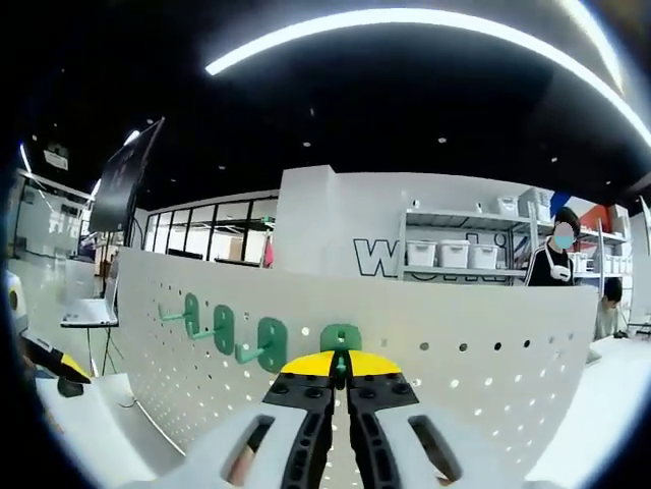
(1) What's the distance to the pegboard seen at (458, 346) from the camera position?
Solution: Approx. 10.8 centimeters.
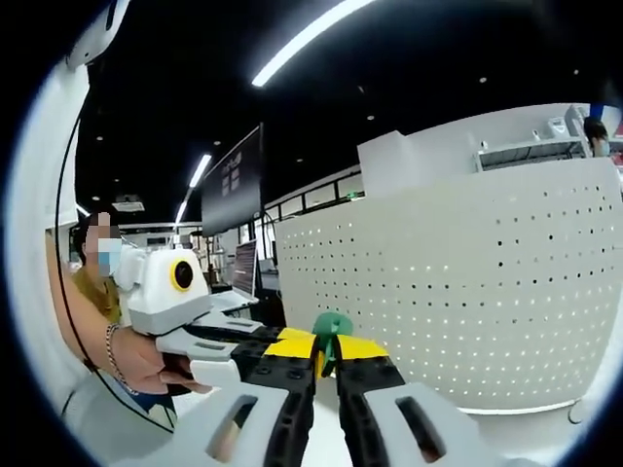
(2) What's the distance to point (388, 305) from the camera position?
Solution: Approx. 30.1 centimeters.
